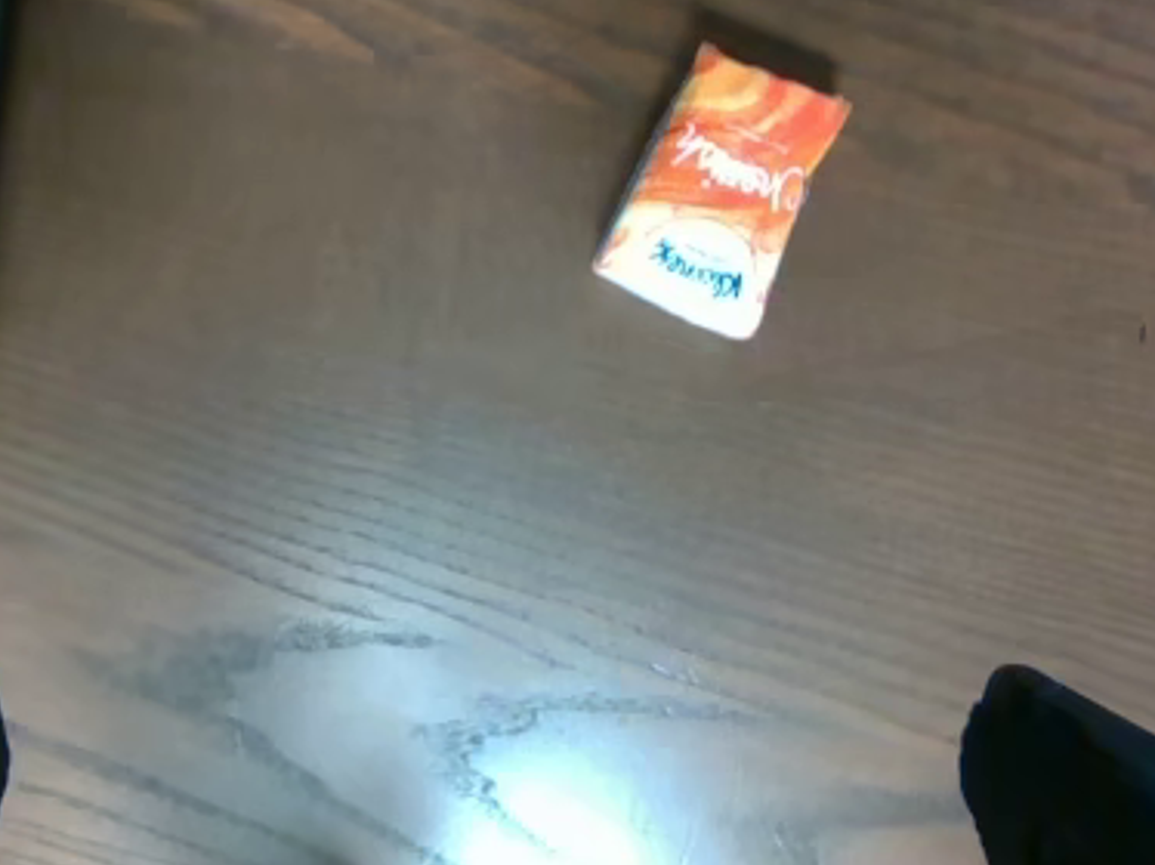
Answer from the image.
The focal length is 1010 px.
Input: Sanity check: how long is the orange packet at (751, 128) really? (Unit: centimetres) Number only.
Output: 7.2
